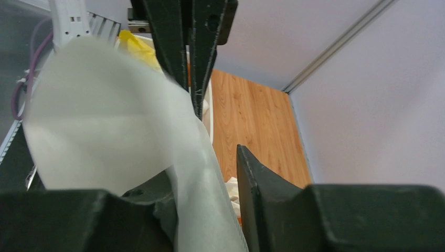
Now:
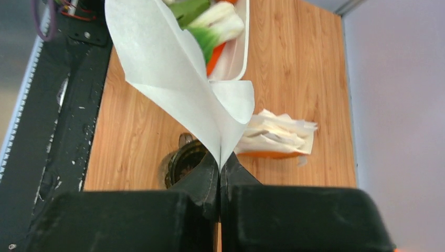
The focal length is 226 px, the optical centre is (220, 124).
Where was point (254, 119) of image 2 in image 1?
[224, 187]
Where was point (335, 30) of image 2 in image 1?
[284, 104]
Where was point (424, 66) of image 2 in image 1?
[357, 131]
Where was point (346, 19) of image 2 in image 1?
[292, 95]
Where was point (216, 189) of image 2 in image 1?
on the gripper
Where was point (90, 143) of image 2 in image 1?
hidden
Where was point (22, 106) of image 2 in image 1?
out of view
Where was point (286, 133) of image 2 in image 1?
hidden
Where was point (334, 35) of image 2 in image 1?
[284, 108]
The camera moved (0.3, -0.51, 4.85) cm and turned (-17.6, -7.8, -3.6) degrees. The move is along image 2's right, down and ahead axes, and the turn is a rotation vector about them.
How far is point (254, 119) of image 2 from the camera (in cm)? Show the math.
In image 1: (224, 187)
Lens distortion: small
Without the rotation = (224, 187) rotated by (17.6, 7.8, 3.6) degrees = (253, 117)
Parallax in y = 117 - 119 = -2 px, too small to triangulate
Depth ≈ 45.3 cm
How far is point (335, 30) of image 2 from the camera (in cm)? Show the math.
In image 1: (284, 104)
Lens distortion: small
Without the rotation = (284, 104) rotated by (17.6, 7.8, 3.6) degrees = (329, 32)
Parallax in x = 329 - 335 = -6 px, too small to triangulate
Depth ≈ 78.9 cm
